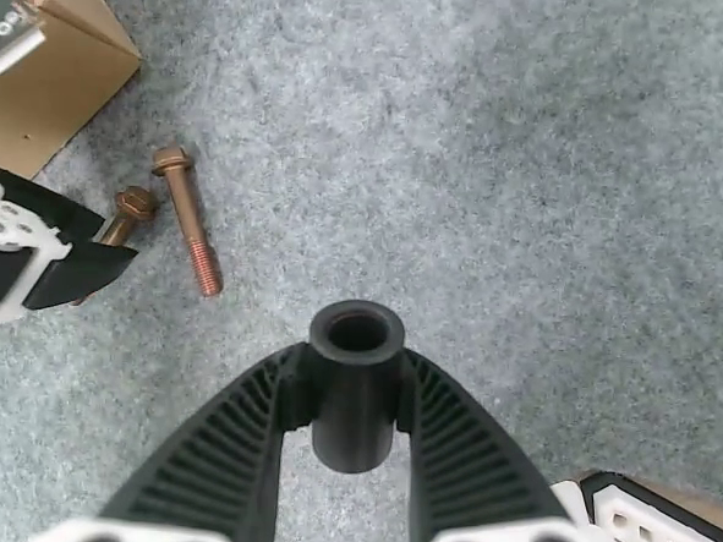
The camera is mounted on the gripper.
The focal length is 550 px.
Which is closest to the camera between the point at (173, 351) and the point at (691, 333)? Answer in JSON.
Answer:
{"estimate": "point at (691, 333)"}
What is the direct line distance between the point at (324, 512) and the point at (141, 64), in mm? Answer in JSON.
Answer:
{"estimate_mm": 244}
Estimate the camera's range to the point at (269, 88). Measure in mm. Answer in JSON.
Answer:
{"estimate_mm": 272}
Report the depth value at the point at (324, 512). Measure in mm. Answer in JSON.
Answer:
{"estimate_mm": 262}
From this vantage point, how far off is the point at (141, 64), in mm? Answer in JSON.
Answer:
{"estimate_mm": 294}
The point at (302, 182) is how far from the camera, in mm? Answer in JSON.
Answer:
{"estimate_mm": 267}
